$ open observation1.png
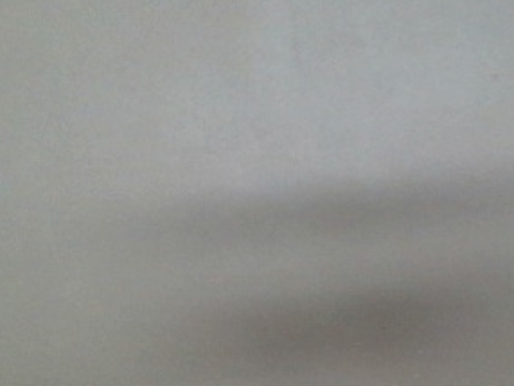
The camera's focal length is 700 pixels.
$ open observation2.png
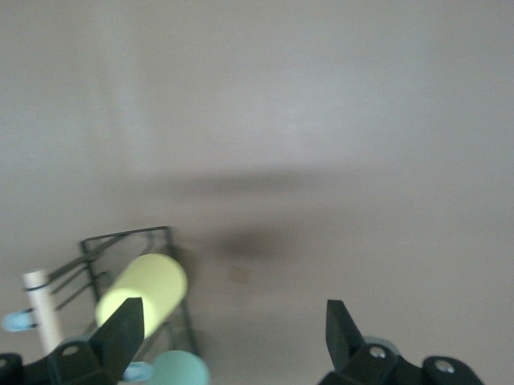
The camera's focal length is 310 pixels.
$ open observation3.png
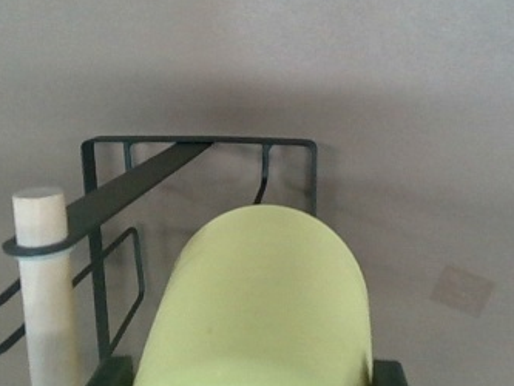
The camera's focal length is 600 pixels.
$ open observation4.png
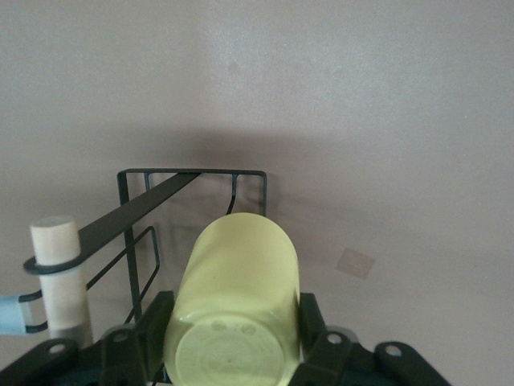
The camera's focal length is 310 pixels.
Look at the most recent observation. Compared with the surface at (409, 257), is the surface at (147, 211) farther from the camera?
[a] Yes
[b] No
[b] No
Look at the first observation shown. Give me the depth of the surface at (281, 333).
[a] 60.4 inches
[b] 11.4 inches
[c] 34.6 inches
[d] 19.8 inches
[d] 19.8 inches
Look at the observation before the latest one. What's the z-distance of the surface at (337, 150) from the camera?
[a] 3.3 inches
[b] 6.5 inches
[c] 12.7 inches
[c] 12.7 inches
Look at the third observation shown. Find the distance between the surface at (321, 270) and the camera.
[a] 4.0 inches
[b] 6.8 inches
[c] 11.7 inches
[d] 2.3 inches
[b] 6.8 inches
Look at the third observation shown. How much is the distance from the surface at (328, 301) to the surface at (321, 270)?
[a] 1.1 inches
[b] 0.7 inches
[b] 0.7 inches
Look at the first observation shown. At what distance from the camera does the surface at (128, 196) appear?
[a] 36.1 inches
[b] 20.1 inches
[b] 20.1 inches
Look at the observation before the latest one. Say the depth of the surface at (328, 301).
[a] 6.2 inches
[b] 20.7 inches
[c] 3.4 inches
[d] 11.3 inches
[a] 6.2 inches
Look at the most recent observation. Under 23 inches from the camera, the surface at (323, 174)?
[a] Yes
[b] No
[a] Yes
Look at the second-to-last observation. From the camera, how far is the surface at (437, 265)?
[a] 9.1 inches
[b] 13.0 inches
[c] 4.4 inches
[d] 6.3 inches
[b] 13.0 inches
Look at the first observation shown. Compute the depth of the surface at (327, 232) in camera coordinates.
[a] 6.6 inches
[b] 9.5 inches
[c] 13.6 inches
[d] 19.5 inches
[d] 19.5 inches
